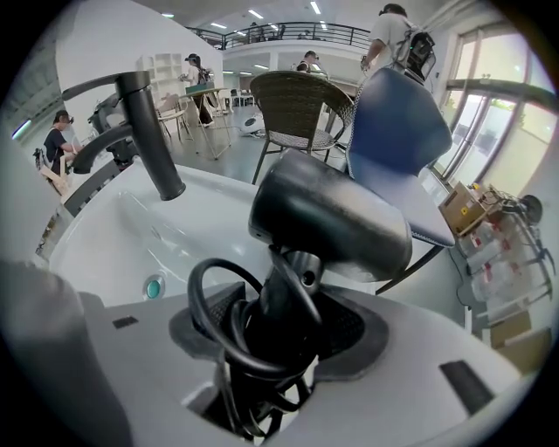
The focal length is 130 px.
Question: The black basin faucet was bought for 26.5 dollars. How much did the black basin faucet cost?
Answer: 26.5 dollars

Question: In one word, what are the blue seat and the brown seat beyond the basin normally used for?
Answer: Sitting

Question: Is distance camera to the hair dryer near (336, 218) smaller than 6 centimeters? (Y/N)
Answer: N

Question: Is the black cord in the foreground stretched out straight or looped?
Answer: The black cord is looped.

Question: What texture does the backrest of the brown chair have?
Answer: It has a woven, wicker-like texture.

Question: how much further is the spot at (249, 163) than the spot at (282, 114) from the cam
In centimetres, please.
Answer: Roughly 75.2 centimeters

